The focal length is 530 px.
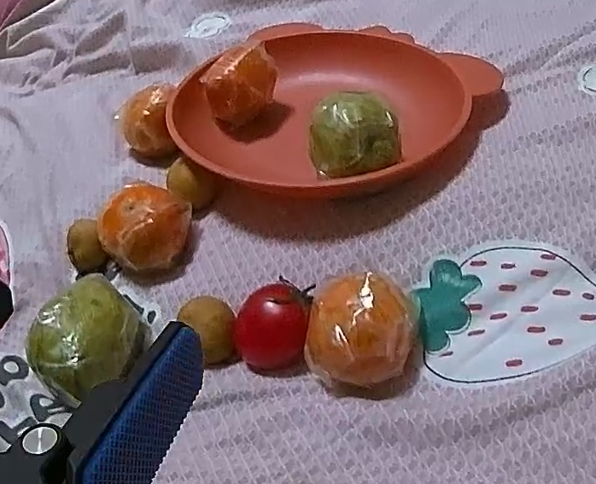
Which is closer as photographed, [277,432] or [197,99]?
[277,432]

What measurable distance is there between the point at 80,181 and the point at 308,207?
0.458 ft

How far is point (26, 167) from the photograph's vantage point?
0.297 metres

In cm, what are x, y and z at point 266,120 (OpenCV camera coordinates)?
(-1.8, -6.5, 27.7)

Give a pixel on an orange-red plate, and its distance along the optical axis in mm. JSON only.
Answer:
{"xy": [277, 155], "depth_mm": 259}

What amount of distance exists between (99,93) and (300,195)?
0.707 feet

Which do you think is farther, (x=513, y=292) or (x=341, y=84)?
(x=341, y=84)

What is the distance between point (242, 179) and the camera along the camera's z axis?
0.213 metres

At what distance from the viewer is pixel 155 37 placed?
1.151ft

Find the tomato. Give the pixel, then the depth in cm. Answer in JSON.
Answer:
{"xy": [270, 328], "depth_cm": 18.6}

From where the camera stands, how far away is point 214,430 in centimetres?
17.3

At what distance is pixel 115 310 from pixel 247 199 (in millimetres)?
80

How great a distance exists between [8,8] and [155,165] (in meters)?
0.329

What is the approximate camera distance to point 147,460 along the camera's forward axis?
0.297ft

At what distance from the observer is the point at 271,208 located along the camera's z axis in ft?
0.771

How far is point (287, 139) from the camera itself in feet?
0.874

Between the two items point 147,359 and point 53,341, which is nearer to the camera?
point 147,359

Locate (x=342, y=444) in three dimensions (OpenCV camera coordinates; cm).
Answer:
(1.2, 6.4, 15.7)

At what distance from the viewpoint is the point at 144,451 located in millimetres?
90
